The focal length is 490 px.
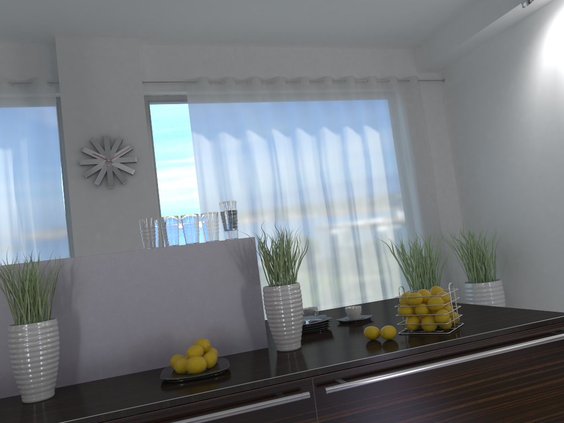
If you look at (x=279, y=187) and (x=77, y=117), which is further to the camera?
(x=279, y=187)

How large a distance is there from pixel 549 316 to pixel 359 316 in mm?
831

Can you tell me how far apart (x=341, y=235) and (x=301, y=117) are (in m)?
1.38

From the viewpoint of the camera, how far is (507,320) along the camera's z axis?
6.22 feet

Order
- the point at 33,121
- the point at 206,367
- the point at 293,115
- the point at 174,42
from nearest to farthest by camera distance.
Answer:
the point at 206,367 < the point at 33,121 < the point at 174,42 < the point at 293,115

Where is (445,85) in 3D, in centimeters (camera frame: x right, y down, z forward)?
(201, -155, 601)

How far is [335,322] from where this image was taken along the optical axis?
238 cm

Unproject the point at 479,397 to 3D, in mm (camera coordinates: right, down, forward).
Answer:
(681, 643, 1685)

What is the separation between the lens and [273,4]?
4508 mm

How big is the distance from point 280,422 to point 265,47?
465 cm

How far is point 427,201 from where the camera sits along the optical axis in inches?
225

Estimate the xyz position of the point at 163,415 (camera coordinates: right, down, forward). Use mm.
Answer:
(-331, 569, 1362)

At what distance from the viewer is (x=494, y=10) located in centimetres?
476

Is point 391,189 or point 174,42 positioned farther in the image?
point 391,189

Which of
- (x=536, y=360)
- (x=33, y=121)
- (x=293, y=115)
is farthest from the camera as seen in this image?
(x=293, y=115)

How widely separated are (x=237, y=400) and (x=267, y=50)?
15.2ft

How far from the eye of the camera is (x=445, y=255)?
5747mm

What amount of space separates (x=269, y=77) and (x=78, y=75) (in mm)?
1954

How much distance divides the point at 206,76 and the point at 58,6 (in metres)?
1.55

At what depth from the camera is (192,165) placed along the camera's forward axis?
5.13 meters

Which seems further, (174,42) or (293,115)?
(293,115)

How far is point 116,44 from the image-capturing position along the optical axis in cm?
476

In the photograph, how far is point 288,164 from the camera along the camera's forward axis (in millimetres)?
5233
